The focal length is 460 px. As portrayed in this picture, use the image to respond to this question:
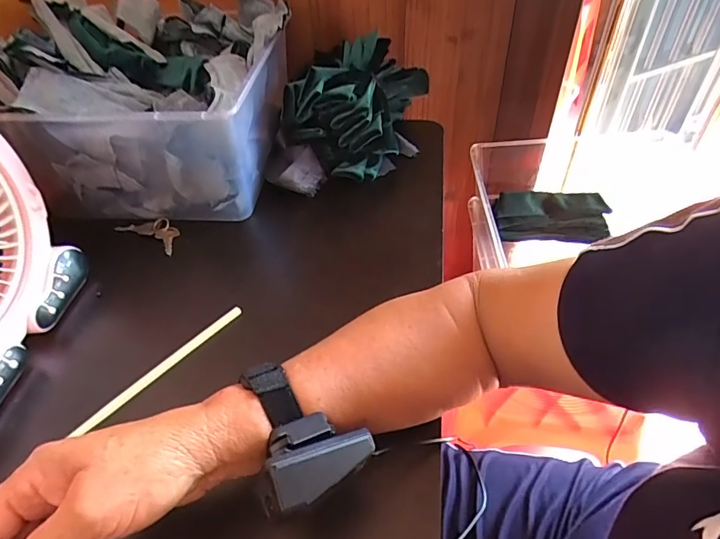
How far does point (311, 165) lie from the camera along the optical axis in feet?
1.837

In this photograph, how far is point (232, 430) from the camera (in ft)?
0.853

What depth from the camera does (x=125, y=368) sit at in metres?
0.531

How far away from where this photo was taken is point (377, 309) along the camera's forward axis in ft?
1.095

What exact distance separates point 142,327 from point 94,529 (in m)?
0.342

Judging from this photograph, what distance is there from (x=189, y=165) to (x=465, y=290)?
0.315 m

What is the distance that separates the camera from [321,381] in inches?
11.33

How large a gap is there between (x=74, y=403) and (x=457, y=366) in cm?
44.7

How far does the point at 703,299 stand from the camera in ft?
0.739

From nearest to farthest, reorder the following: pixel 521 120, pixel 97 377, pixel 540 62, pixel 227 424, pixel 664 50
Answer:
1. pixel 227 424
2. pixel 97 377
3. pixel 664 50
4. pixel 540 62
5. pixel 521 120

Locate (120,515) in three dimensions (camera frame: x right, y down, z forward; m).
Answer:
(-0.115, 0.118, 0.220)

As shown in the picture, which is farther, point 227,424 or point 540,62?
point 540,62

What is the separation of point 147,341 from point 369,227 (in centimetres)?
28.8

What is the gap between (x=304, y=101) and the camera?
51.0 cm

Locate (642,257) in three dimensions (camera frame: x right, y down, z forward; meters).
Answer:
(0.150, -0.006, 0.244)

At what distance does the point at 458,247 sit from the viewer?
1.006m

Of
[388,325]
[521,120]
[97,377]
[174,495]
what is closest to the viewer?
[174,495]

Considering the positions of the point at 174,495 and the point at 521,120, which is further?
the point at 521,120

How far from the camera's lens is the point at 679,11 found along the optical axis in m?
0.654

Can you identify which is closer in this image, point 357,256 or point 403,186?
point 357,256

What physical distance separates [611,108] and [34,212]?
2.626 feet

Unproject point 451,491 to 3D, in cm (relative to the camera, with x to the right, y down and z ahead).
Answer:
(9.3, 22.6, 46.8)

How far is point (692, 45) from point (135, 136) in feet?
2.668
